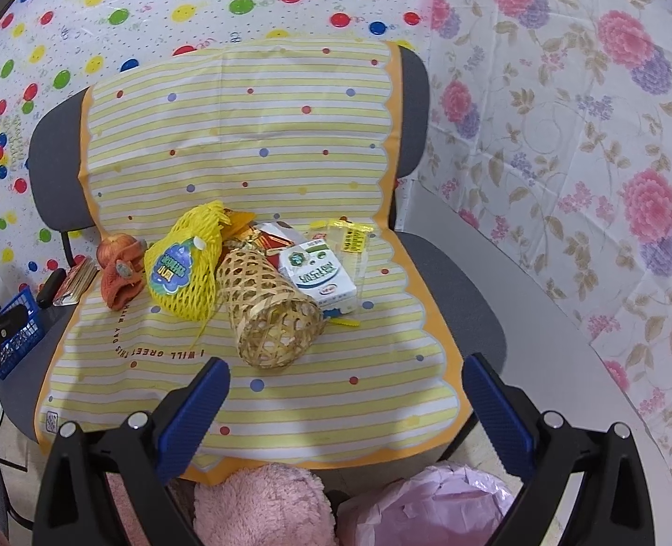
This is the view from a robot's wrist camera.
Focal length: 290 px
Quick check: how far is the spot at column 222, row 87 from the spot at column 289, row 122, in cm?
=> About 12.7 cm, straight-line.
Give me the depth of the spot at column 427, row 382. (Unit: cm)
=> Approximately 28.0 cm.
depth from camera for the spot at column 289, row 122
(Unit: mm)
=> Estimated at 411 mm.
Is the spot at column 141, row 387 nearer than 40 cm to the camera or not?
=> yes
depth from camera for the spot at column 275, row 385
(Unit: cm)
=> I'd estimate 27.6 cm.
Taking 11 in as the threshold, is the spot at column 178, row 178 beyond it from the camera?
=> yes
